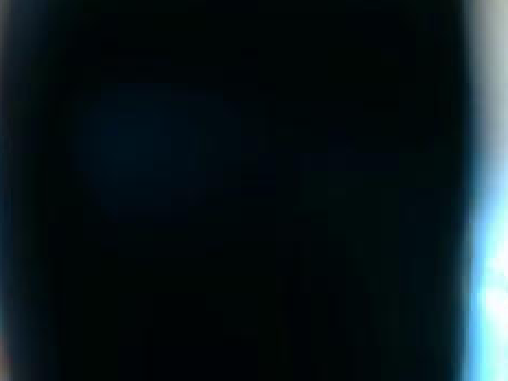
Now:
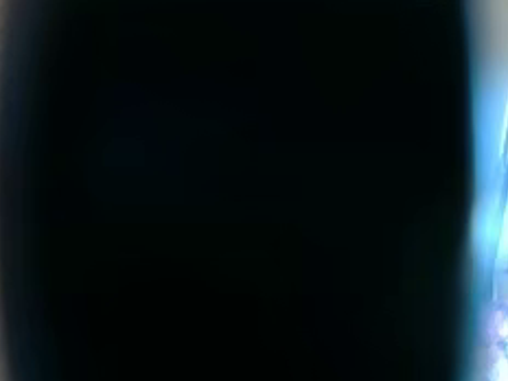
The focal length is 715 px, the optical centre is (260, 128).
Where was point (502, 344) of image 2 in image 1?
hidden
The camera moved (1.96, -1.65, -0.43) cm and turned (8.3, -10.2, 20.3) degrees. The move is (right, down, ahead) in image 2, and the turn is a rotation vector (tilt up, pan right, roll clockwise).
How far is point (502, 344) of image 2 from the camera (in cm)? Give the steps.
Same point in image 1: hidden, so can't triangulate
Estimated depth ≈ 110.2 cm
